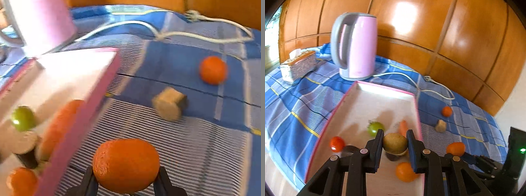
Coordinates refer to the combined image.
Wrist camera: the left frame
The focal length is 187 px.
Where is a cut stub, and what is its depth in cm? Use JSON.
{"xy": [170, 103], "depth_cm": 18.6}
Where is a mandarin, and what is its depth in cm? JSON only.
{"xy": [126, 165], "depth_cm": 9.8}
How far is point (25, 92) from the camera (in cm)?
29.4
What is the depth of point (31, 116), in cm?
21.9
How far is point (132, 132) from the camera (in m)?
0.20
